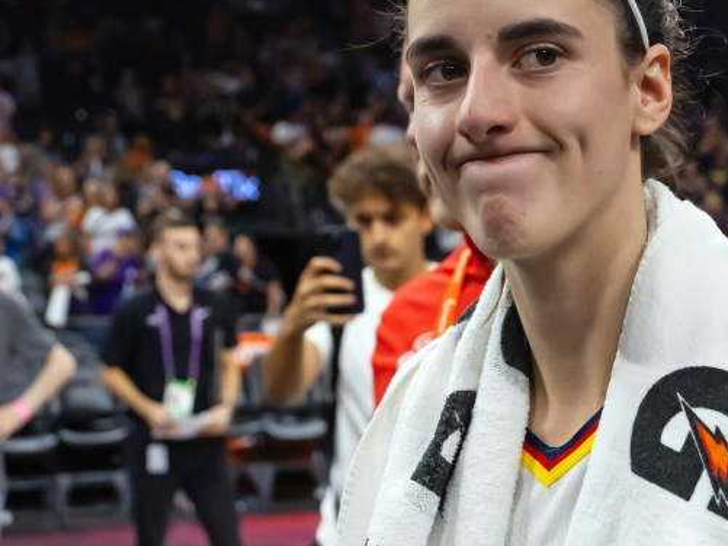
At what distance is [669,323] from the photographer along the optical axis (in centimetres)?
138

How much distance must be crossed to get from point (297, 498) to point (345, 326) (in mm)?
6112

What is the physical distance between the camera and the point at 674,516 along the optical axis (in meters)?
1.26

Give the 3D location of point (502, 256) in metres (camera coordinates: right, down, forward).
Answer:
(0.15, -0.02, 1.39)

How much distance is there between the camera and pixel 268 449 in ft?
31.3

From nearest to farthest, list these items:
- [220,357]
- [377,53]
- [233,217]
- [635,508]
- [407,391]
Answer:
[635,508] → [407,391] → [220,357] → [233,217] → [377,53]

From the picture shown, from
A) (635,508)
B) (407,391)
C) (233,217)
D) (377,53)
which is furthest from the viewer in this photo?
(377,53)

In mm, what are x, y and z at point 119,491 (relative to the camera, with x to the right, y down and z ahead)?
(-1662, 1512, 9358)

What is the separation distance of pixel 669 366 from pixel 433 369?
0.37m

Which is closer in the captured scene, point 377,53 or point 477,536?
point 477,536

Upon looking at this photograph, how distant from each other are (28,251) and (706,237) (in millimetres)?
11316

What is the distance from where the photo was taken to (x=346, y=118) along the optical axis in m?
16.2

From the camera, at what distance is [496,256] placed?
140 centimetres

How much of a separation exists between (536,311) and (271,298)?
31.3 ft

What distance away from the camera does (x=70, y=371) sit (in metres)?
5.54

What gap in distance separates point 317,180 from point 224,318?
882 centimetres

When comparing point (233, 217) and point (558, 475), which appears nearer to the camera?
point (558, 475)

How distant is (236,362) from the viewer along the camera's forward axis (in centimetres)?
588

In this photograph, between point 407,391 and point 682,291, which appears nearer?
point 682,291

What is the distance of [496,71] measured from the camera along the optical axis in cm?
138

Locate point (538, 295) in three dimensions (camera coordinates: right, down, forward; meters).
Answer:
(0.20, 0.03, 1.51)

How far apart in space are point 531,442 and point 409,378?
0.91 feet

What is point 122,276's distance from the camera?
36.5ft
